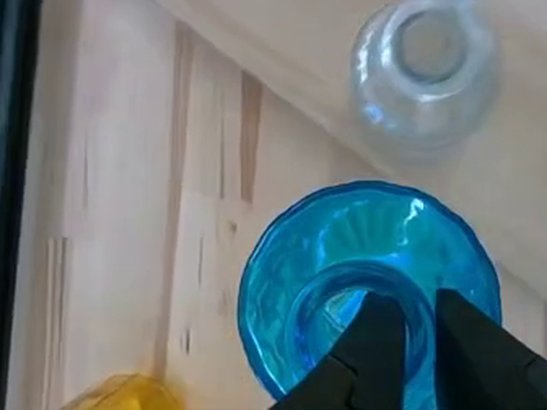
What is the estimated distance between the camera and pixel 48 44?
35.7 centimetres

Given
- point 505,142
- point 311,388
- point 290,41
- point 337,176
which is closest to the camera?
point 311,388

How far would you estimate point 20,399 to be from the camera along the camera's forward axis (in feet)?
1.138

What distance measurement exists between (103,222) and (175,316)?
72 millimetres

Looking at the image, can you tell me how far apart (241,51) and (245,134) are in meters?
0.057

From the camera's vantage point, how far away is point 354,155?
1.032 ft

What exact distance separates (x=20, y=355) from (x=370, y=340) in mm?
325

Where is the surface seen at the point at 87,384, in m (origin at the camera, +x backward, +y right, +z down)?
(-0.339, -0.110, 0.109)

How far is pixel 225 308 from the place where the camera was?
0.325 metres

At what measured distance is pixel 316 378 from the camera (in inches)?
2.62

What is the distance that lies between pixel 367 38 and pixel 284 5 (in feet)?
0.352

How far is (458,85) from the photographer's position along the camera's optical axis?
171mm

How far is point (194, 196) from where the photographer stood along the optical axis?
0.333 m

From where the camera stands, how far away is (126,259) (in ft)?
1.111

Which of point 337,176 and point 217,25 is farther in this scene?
point 337,176

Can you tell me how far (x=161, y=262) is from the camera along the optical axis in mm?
334

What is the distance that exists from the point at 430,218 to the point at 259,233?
0.216m

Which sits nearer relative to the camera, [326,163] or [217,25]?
[217,25]

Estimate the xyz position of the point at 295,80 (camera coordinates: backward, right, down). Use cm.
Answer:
(-27.8, 1.2, -6.4)

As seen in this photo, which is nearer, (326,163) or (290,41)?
(290,41)

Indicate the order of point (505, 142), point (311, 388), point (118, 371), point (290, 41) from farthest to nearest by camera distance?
point (118, 371) → point (290, 41) → point (505, 142) → point (311, 388)

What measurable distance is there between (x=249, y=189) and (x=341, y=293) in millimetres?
220

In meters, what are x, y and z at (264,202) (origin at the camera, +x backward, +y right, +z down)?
(-0.323, -0.004, -0.001)
